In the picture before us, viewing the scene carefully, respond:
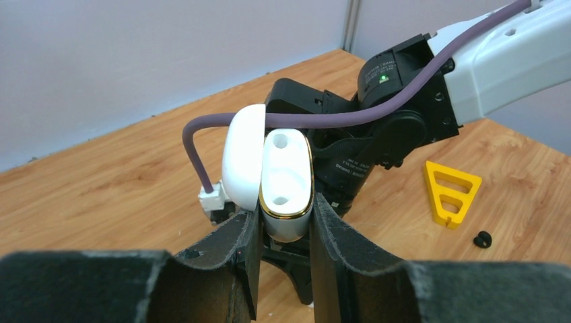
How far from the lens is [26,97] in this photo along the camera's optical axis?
47.4 cm

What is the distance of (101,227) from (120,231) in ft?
0.104

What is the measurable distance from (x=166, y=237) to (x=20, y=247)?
194 millimetres

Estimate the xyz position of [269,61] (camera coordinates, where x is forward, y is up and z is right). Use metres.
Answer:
(0.769, 0.271, -0.056)

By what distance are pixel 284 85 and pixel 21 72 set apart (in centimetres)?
47.4

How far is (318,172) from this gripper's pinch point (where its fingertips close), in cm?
11.9

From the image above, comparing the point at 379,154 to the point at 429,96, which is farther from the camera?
the point at 379,154

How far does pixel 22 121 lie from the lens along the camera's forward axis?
48.7 centimetres

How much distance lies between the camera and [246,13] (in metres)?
0.652

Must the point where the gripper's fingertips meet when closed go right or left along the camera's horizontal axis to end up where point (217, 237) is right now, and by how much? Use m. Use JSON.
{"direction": "left", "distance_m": 0.021}

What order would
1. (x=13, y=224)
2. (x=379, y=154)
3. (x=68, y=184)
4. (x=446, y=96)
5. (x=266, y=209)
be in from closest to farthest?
(x=266, y=209) → (x=446, y=96) → (x=379, y=154) → (x=13, y=224) → (x=68, y=184)

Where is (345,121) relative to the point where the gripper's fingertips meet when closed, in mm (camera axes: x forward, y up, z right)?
(28, 43, 34)

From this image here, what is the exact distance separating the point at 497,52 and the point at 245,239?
7.57 inches

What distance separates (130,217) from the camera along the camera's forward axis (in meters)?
0.438

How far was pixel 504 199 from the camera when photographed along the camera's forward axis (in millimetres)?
495

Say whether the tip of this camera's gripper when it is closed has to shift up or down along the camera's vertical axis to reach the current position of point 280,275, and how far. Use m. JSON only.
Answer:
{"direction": "down", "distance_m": 0.130}

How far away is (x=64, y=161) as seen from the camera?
1.684 feet

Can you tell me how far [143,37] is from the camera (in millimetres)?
540

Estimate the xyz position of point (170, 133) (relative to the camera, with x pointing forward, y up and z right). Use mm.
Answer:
(581, 61, -242)

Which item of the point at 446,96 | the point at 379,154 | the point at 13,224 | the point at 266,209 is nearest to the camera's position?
the point at 266,209

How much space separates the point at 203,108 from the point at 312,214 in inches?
22.88

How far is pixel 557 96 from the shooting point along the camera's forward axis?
1.971 feet

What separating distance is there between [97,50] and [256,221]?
1.828 feet

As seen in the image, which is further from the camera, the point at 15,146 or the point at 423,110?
the point at 15,146

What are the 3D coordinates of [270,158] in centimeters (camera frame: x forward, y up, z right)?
(13.0, 0.2, -0.9)

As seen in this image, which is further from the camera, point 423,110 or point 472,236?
point 472,236

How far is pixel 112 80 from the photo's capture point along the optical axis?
54.4 cm
